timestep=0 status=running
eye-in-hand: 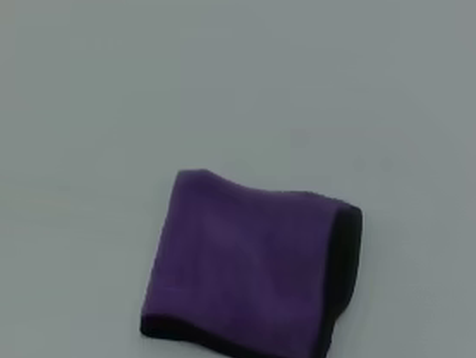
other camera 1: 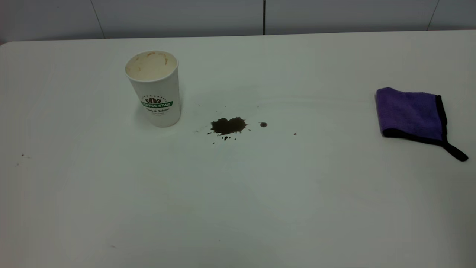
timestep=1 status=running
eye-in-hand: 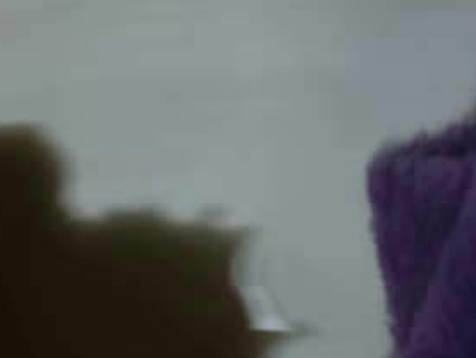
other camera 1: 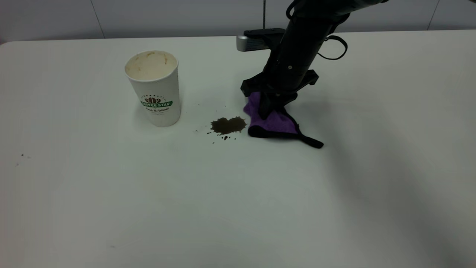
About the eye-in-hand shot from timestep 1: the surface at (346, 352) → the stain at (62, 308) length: 1.6 inches.
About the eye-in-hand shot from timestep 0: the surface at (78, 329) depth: 23.1 inches.
